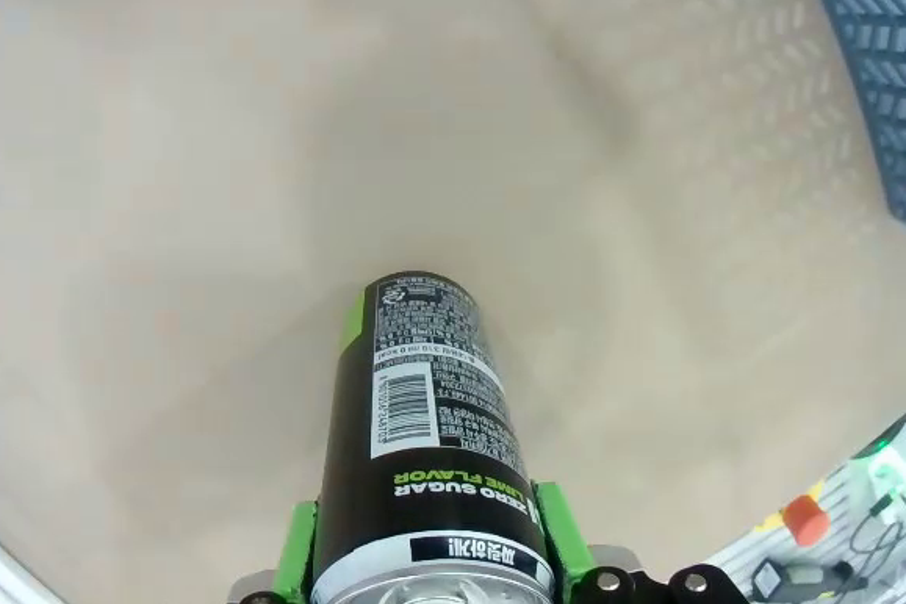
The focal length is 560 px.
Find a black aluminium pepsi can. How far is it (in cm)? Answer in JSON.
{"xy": [431, 573], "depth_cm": 10.3}
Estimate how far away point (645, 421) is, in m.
0.268
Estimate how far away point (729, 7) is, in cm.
17.8
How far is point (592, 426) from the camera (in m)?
0.267
